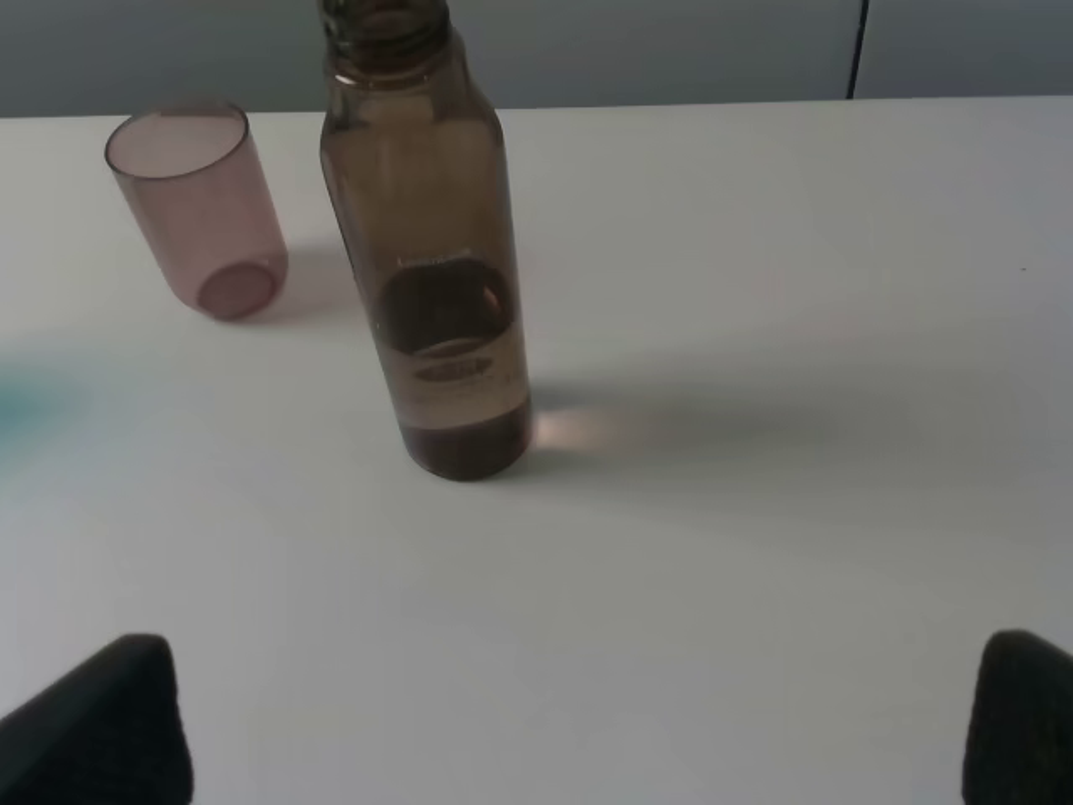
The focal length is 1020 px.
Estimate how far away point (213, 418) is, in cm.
52.4
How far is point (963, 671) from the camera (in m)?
0.421
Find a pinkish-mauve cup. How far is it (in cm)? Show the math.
Position in the image: (198, 208)
Opposite edges: (167, 109), (230, 321)
Size in pixels = sqrt((230 - 167)^2 + (321 - 109)^2) = 221 px
Actual size ≈ 11.7 cm
Distance = focal length * actual size / size in pixels = 1020 * 11.7 / 221 = 54.0 cm
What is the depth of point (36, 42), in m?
0.842
